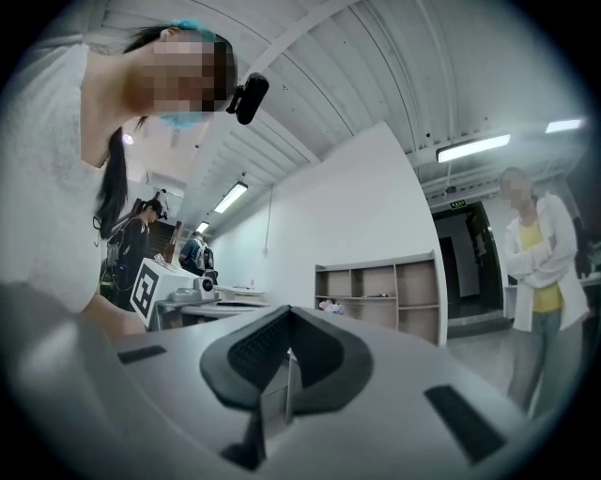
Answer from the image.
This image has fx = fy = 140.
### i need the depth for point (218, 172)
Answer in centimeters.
~211.2 centimeters

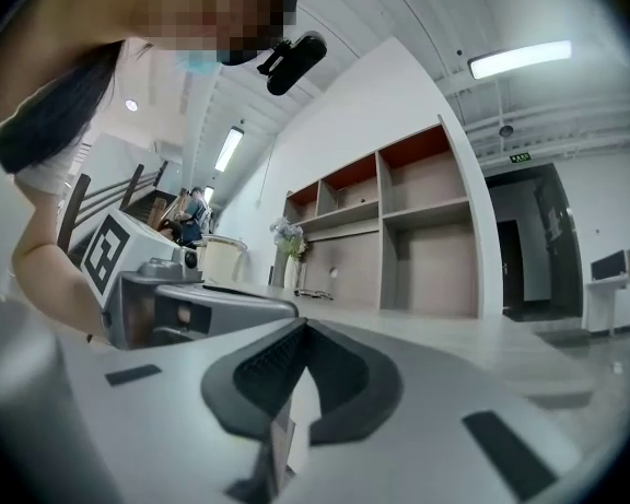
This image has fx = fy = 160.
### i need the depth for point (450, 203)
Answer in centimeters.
~33.3 centimeters

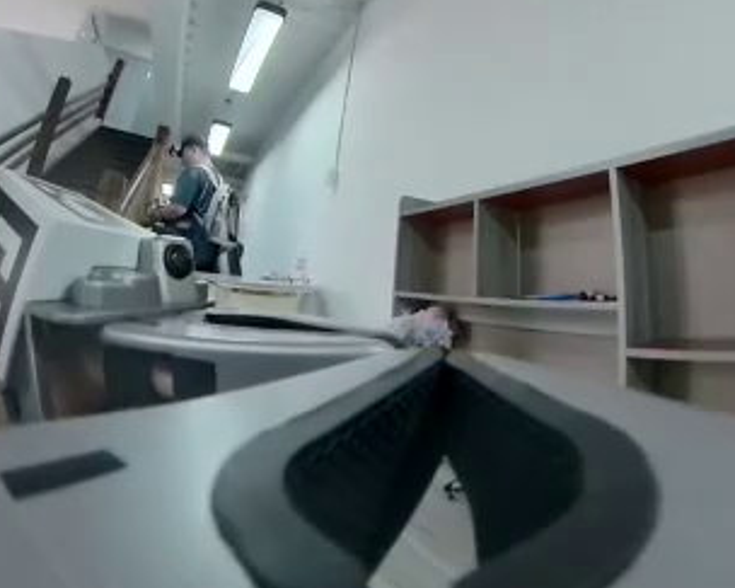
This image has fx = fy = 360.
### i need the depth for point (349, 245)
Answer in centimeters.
~170.1 centimeters

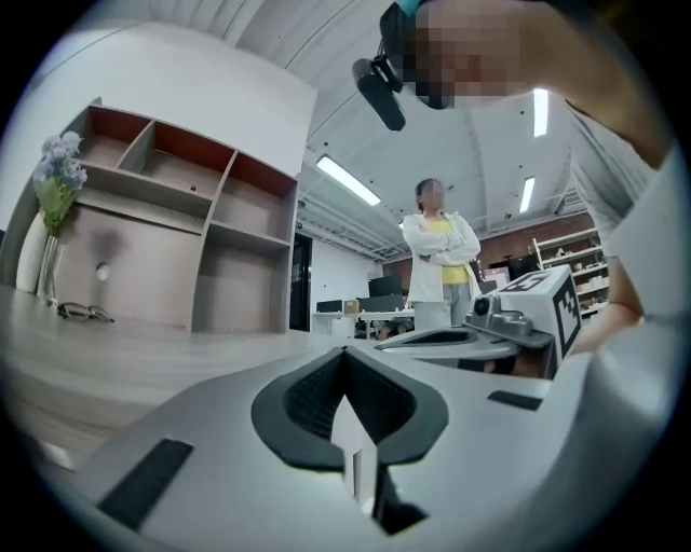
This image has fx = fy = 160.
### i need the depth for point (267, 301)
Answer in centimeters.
~54.3 centimeters

